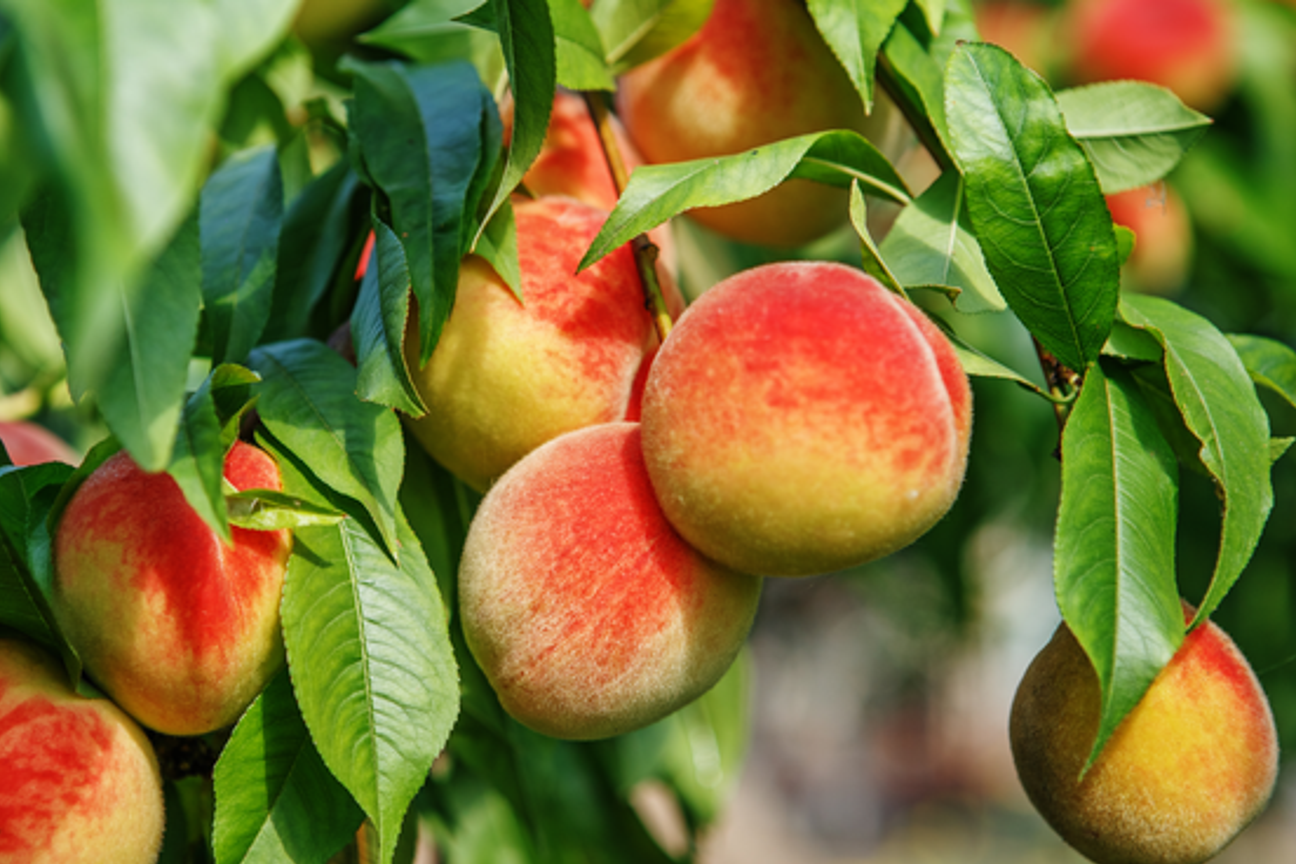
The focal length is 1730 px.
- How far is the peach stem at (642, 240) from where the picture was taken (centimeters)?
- Approx. 40.4 centimeters.
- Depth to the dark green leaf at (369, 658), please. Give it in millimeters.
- Approx. 354 millimeters.
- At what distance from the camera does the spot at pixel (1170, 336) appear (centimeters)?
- Approx. 37.5 centimeters.
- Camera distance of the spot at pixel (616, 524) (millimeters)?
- Approx. 366 millimeters.
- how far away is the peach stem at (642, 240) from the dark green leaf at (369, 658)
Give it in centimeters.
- Approx. 12.1 centimeters.
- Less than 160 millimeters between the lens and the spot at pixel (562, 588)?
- No.
